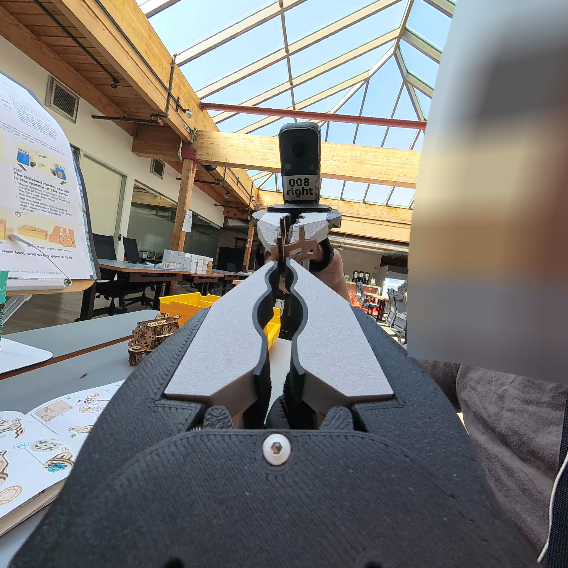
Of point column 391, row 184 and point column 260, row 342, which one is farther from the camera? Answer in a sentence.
Of point column 260, row 342 and point column 391, row 184, the one with the larger depth is point column 391, row 184.
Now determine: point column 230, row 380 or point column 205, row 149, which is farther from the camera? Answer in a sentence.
Depth comparison of point column 230, row 380 and point column 205, row 149: the farther is point column 205, row 149.
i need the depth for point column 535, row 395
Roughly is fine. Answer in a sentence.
The z-distance from the camera to point column 535, row 395 is 0.2 m.
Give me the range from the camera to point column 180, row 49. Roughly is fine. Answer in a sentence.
From the lens, point column 180, row 49 is about 4.0 m away.
